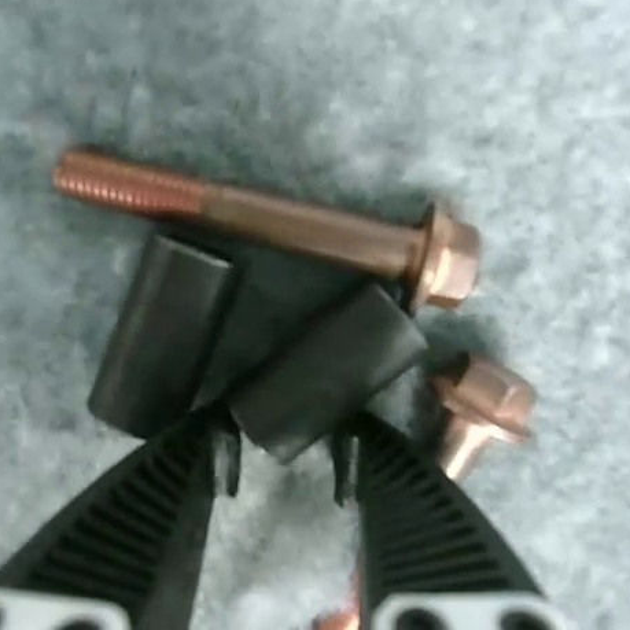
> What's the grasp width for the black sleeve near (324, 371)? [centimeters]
1.8cm
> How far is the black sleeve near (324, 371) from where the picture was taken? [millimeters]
116mm
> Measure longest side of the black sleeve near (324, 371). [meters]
0.038m
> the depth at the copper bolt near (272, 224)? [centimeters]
11.5cm
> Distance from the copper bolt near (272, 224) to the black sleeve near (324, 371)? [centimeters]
2.9cm
